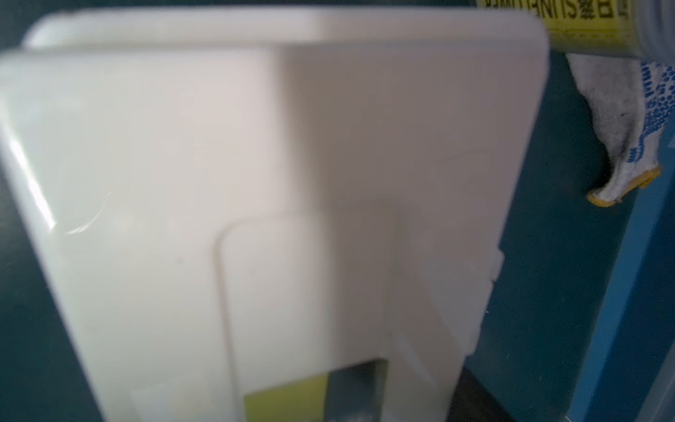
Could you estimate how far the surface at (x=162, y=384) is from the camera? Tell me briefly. Looks like 2.3 inches.
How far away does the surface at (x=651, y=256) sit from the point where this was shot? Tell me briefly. It's roughly 13.4 inches from the lens.
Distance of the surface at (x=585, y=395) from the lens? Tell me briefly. Estimated at 17.6 inches.
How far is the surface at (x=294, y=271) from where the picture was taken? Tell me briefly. Somewhere near 2.2 inches.
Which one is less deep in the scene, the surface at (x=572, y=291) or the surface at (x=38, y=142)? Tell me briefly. The surface at (x=38, y=142), it seems.
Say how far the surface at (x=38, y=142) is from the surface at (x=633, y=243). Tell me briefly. It's about 17.5 inches.
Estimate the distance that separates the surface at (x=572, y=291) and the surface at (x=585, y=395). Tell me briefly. roughly 7.5 inches
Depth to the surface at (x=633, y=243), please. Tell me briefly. I'd estimate 13.5 inches.
